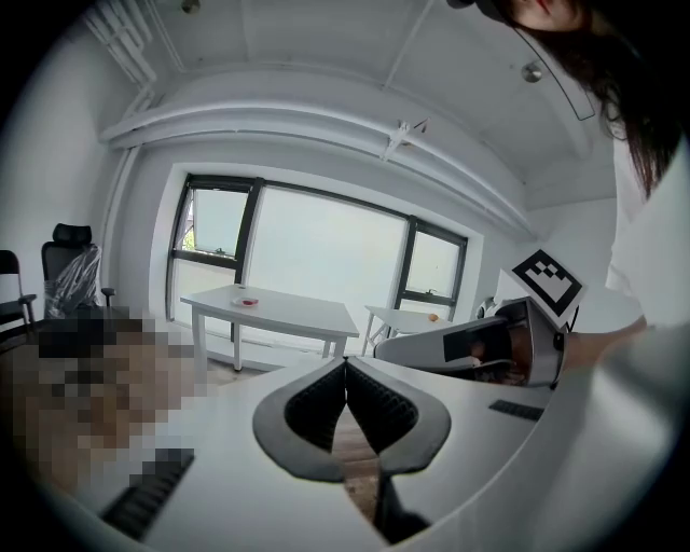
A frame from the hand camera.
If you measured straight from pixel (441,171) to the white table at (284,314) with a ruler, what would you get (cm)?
around 163cm
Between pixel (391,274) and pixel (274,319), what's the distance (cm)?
around 143cm
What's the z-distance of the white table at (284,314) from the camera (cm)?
around 79cm
